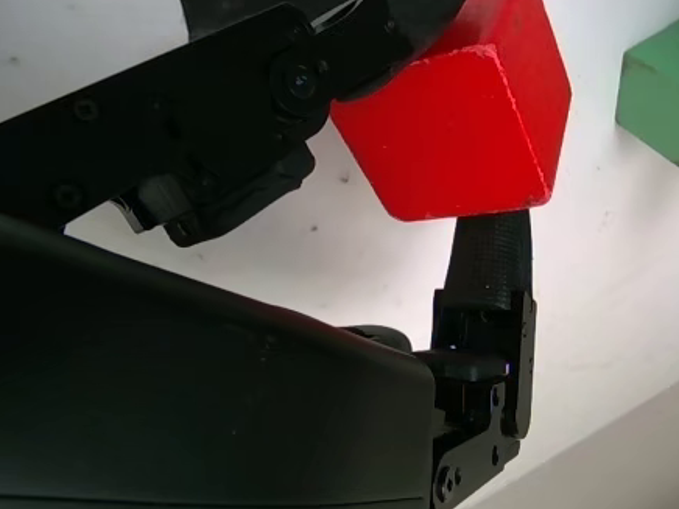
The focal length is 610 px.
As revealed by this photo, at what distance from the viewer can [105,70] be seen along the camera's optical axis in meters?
0.171

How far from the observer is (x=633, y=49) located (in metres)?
0.275

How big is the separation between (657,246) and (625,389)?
0.978ft

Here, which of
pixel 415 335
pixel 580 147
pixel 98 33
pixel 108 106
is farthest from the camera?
pixel 415 335

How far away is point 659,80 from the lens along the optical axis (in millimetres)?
266

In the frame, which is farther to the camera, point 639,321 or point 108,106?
point 639,321

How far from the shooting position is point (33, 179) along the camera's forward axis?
7.3 centimetres

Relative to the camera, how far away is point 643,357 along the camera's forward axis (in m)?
0.646

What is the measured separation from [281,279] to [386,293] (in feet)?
0.231

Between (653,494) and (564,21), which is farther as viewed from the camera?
(653,494)

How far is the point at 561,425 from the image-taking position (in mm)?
654

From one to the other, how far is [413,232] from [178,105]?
21.7 cm

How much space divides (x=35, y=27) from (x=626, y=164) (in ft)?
1.031

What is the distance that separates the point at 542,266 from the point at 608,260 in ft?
0.260

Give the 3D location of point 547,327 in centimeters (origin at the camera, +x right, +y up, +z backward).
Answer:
(15.6, -5.5, -45.4)

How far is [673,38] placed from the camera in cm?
27.3

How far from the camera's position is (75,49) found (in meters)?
0.163

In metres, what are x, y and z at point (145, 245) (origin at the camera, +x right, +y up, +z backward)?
(-0.067, 0.004, -0.217)

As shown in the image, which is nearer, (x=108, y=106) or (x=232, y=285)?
(x=108, y=106)

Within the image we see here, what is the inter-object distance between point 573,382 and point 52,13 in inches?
21.55

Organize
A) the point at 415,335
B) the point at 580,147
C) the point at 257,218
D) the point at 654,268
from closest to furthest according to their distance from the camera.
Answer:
the point at 257,218 → the point at 580,147 → the point at 415,335 → the point at 654,268

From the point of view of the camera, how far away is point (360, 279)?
0.972 feet

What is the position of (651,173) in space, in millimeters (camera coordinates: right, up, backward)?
(200, 51, -375)
